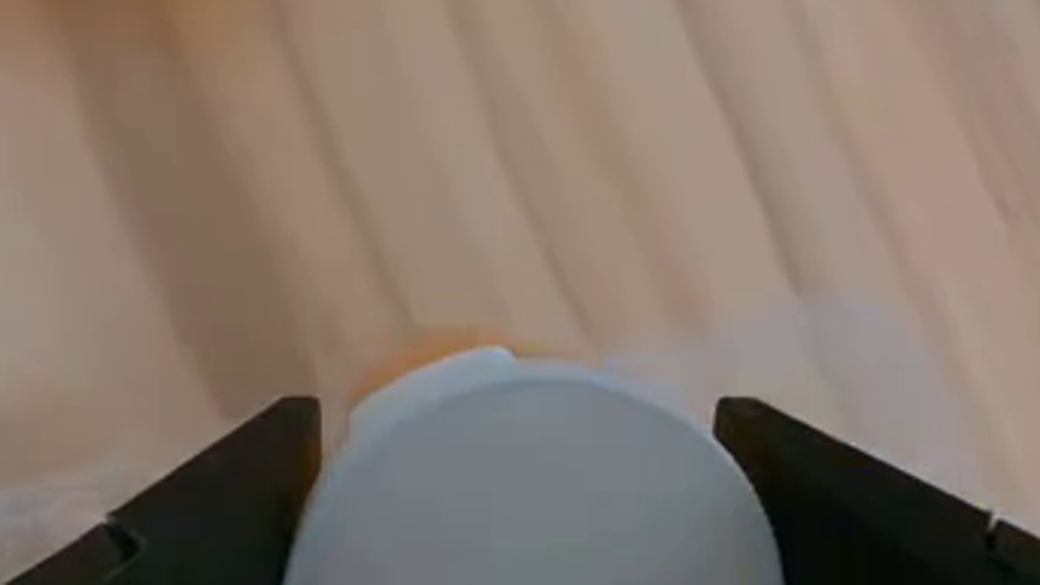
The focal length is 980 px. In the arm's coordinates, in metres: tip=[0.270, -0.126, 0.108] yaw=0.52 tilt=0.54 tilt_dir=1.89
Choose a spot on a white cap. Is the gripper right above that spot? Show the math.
White cap: pixel (532, 550)
Where the gripper would land: (534, 432)
Offset right in the picture: about -0.005 m
Offset up in the picture: about -0.010 m
Picture right, in the arm's axes = (cos(yaw), sin(yaw)) = (cos(0.52), sin(0.52)) = (0.868, 0.497)
Picture up, in the arm's axes = (-sin(yaw), cos(yaw)) = (-0.497, 0.868)
Move = offset right * picture right + offset up * picture up = -0.005 * (0.868, 0.497) + (-0.010) * (-0.497, 0.868) = (0.001, -0.011) m
New position = tip + move = (0.270, -0.126) + (0.001, -0.011) = (0.271, -0.137) m
Distance to move = sqrt(0.001^2 + (-0.011)^2) = 0.011 m
Lined up (within 0.02 m)? 0.011 < 0.02, so yes
